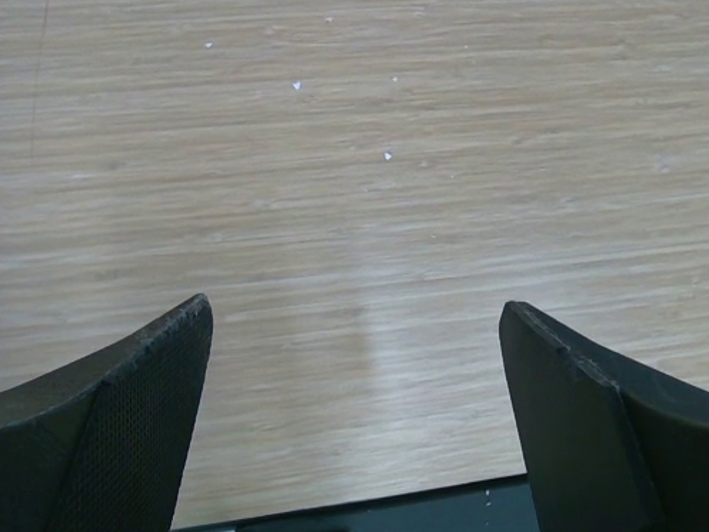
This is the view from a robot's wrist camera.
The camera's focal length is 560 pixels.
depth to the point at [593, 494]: 9.2cm.
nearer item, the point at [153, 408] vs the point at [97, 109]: The point at [153, 408].
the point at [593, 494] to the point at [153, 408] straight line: 8.0cm.
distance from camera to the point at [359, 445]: 34.6cm.
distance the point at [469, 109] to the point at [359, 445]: 23.0cm.
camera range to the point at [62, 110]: 35.3cm.
